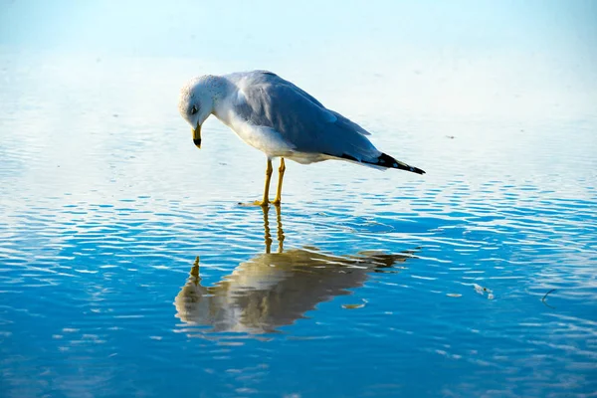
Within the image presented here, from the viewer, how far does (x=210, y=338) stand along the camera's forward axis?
12.3 feet

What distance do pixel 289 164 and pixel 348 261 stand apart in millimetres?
3911

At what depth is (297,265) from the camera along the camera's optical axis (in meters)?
5.13

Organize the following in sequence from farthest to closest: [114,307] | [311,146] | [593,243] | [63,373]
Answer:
[311,146], [593,243], [114,307], [63,373]

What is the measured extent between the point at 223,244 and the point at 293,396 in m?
2.49

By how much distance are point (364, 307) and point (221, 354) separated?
925 millimetres

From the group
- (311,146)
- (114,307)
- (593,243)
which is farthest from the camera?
(311,146)

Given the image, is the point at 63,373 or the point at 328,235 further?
the point at 328,235

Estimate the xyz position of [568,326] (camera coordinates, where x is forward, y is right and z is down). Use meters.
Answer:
(3.98, 1.19, 0.56)

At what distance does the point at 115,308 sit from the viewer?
4.13 m

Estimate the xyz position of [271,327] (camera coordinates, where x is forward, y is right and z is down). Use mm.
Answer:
(3902, -118, 555)

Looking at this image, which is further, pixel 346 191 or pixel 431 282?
pixel 346 191

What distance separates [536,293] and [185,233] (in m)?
2.31

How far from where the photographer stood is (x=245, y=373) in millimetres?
3346

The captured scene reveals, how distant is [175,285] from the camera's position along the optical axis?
15.0ft

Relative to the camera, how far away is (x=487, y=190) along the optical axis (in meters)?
7.50

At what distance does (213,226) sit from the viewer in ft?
19.8

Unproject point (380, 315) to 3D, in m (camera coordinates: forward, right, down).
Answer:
(4.09, 0.37, 0.53)

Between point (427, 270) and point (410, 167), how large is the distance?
1997 mm

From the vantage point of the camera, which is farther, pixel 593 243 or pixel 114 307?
pixel 593 243

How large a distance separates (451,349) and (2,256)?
8.95ft

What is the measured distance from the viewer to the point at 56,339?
3.70 meters

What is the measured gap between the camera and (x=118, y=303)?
4.20 m
